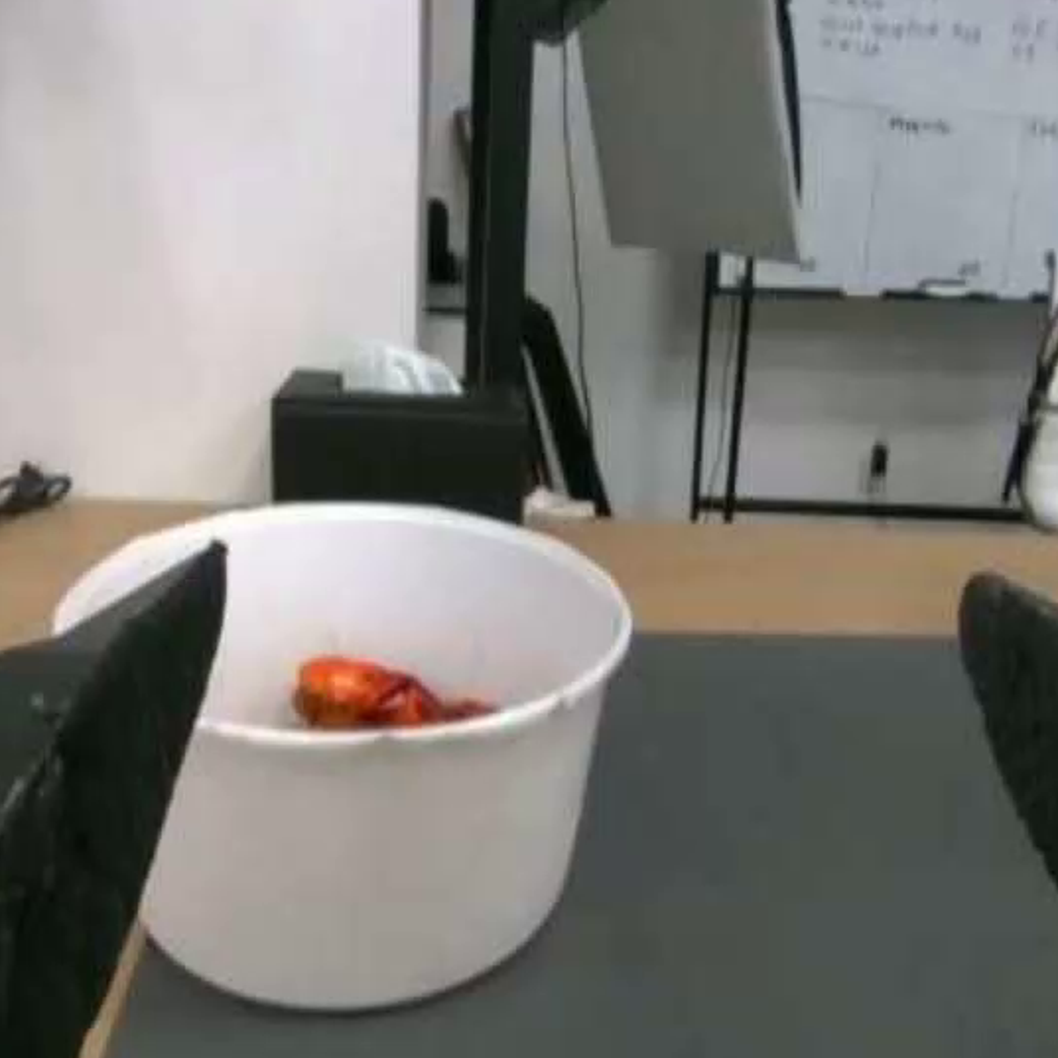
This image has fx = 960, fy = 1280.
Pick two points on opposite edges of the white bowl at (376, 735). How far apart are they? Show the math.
True size ~ 21.8 cm
Edge pixels: (307, 507), (453, 984)
Apparent size = sqrt((453 - 307)**2 + (984 - 507)**2) = 499 px
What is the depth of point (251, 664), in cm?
47.2
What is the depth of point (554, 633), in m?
0.453
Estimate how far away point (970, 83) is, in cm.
280.2
